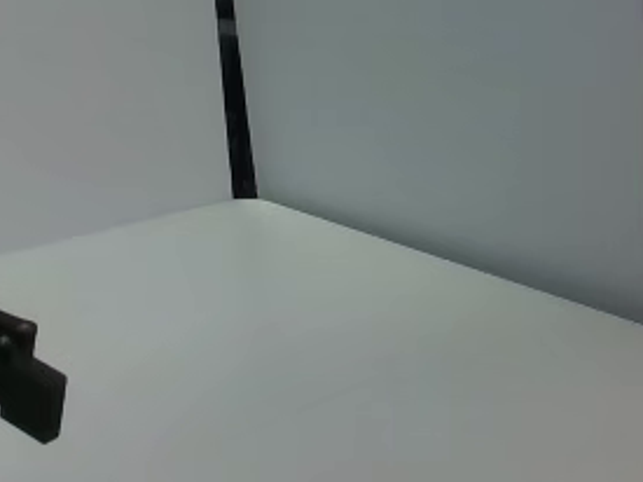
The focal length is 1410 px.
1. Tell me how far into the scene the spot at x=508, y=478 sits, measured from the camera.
The spot at x=508, y=478 sits about 57.2 centimeters away.
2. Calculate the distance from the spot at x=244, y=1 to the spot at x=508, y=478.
About 51.3 centimeters, straight-line.
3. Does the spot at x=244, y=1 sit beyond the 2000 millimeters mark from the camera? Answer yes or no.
no
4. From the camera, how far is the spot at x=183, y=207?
I'd say 100.9 centimeters.
